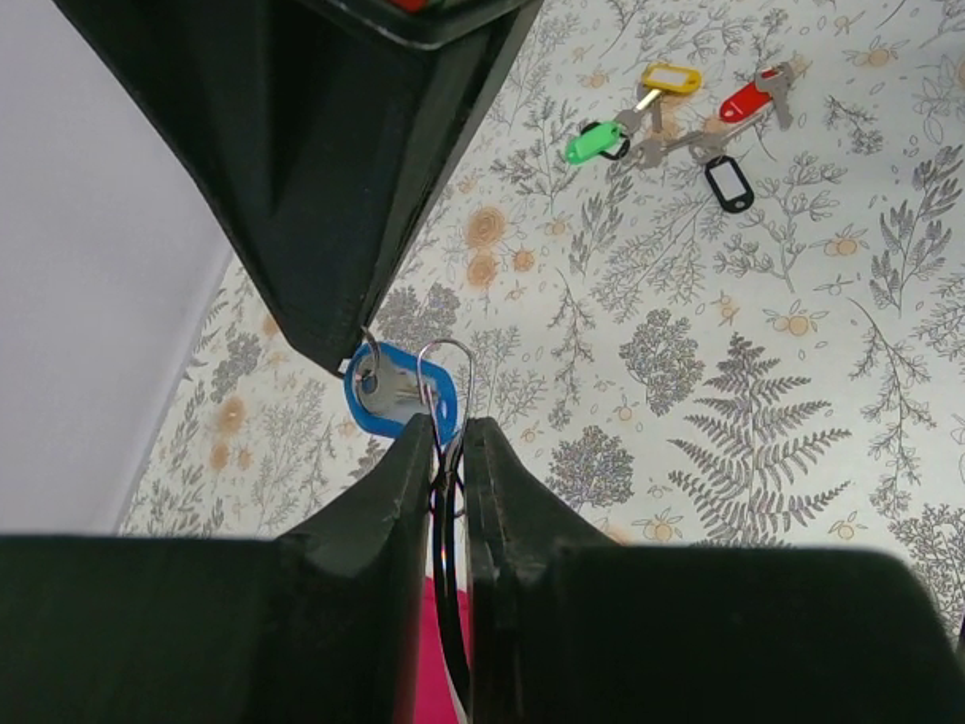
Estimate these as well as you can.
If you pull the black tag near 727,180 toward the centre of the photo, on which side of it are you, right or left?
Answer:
left
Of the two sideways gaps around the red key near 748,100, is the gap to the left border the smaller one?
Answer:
no
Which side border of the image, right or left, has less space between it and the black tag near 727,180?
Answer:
right
